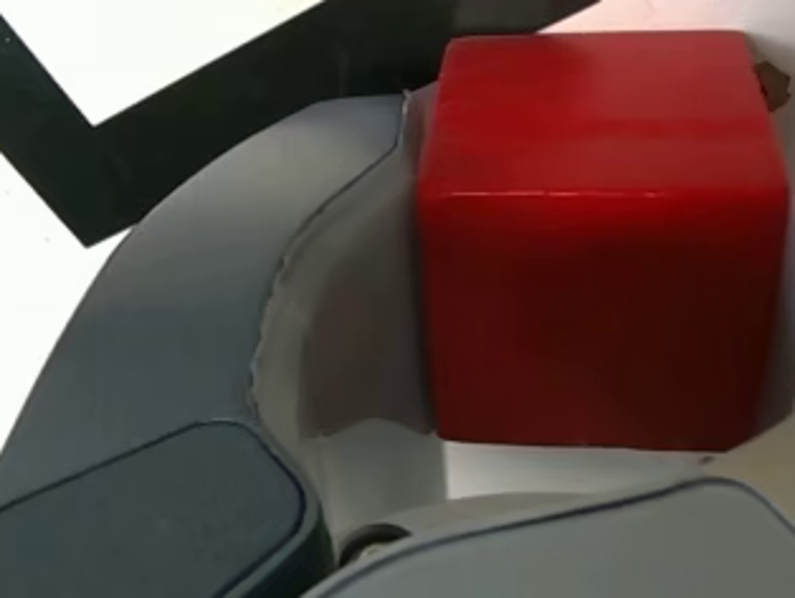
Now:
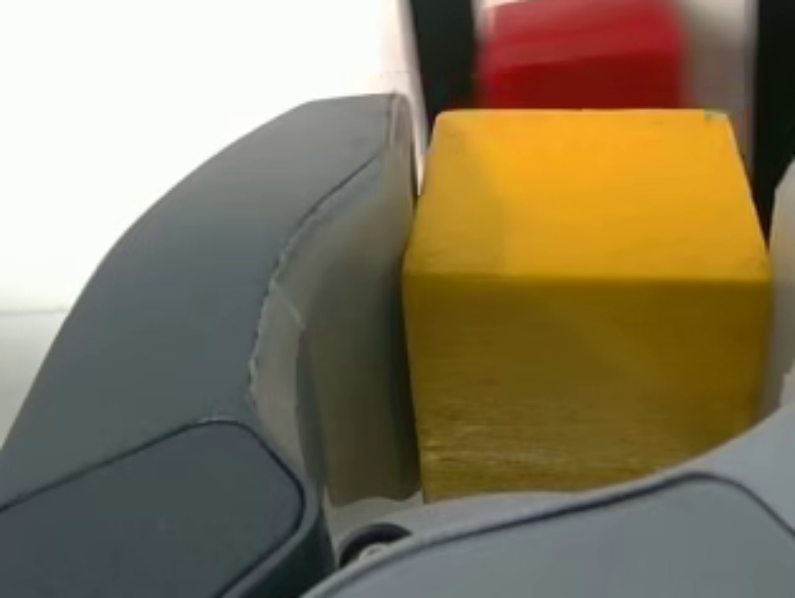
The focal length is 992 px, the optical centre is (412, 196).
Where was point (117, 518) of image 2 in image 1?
on the gripper
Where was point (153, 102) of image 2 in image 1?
out of view
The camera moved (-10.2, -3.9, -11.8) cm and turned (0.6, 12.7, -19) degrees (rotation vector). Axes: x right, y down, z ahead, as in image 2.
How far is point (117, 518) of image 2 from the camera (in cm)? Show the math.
Same point in image 1: it moves with the camera, so can't triangulate
Estimated depth ≈ 6.9 cm
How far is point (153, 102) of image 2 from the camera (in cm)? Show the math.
Same point in image 1: out of view, so can't triangulate
Estimated depth ≈ 25.6 cm
